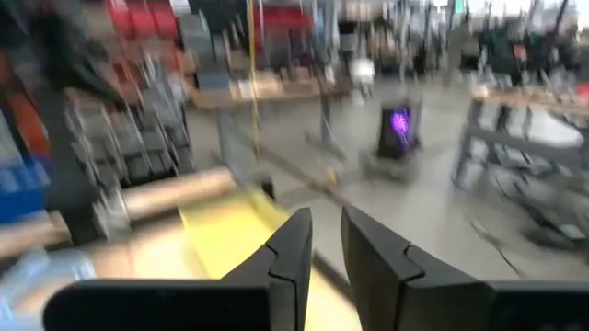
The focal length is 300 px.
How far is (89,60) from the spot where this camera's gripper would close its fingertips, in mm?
485

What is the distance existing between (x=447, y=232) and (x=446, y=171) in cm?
100.2

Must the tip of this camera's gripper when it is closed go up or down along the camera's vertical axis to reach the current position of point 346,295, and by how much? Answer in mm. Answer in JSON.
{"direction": "down", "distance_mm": 207}

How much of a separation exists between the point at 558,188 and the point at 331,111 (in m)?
1.975

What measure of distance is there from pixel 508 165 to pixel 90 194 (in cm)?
272.1

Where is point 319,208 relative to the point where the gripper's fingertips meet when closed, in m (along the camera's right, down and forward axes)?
(0.170, 0.292, 2.149)

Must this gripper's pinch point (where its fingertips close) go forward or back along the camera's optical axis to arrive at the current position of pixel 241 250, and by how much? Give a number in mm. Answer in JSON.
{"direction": "forward", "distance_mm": 516}

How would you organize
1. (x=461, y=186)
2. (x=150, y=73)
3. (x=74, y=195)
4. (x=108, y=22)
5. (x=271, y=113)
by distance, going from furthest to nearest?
(x=271, y=113) > (x=461, y=186) > (x=150, y=73) > (x=108, y=22) > (x=74, y=195)

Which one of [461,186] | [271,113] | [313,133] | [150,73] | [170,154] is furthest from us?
[271,113]

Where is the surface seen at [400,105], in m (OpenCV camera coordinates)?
(0.860, -0.507, 2.442)

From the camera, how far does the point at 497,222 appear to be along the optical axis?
6.889 feet

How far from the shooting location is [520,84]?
7.688ft

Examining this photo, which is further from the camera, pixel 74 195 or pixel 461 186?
pixel 461 186

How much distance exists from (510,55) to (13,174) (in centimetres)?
367.8

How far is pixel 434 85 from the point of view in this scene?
5.482 meters

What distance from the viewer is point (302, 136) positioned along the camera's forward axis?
3.692 m

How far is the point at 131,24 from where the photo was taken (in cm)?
186.0

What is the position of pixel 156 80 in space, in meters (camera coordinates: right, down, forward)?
(-0.962, -0.600, 2.055)

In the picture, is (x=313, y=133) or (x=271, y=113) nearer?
(x=313, y=133)

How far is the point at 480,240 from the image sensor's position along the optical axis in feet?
6.341

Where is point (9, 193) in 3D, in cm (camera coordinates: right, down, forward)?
(-168.1, 15.5, 173.9)

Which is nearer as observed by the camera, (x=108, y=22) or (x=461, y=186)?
(x=108, y=22)

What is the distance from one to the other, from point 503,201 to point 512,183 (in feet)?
1.116

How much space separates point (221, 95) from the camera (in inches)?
90.67

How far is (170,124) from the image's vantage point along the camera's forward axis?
2.205 metres

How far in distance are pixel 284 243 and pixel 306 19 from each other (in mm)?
3875

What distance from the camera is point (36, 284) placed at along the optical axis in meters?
0.536
